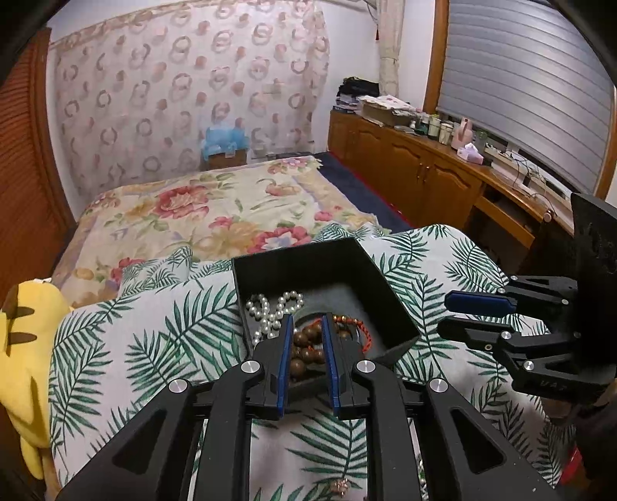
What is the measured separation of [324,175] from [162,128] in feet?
4.395

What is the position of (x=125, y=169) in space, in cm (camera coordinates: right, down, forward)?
(-146.4, -74.6, 137.7)

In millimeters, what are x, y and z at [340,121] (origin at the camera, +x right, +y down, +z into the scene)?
(289, -1248, 1828)

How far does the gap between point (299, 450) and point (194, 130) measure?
201.6 cm

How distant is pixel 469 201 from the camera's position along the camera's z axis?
3.435 feet

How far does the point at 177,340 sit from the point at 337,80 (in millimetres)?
2306

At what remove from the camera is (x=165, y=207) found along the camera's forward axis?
2.922 ft

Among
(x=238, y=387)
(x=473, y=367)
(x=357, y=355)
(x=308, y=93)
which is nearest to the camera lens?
(x=238, y=387)

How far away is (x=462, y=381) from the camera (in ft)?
0.611

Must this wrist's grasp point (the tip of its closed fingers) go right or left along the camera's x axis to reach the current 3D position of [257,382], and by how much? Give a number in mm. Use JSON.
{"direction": "left", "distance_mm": 18}

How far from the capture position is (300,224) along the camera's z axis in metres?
0.831

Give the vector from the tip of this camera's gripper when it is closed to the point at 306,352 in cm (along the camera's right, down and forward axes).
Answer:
(0.0, 3.5, 4.4)

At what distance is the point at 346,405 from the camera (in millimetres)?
66

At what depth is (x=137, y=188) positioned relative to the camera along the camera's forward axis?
96.8 cm

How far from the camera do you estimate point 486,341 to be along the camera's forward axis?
109mm

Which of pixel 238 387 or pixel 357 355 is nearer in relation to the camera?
pixel 238 387

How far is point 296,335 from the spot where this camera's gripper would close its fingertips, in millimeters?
66

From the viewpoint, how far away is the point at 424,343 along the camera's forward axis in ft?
0.725

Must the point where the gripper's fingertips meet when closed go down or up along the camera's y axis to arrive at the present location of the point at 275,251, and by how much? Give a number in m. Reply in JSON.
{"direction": "up", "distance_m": 0.045}

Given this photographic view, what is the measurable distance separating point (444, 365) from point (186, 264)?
631mm

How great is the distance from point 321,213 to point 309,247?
699 mm

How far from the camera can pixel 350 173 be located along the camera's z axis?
121.3 cm

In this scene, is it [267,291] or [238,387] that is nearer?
[238,387]

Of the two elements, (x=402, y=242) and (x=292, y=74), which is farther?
(x=292, y=74)

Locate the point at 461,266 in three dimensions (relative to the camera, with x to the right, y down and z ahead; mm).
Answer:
(239, 6, 315)

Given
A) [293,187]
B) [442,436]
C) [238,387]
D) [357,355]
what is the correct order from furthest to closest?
[293,187] → [357,355] → [238,387] → [442,436]

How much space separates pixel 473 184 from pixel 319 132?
1498mm
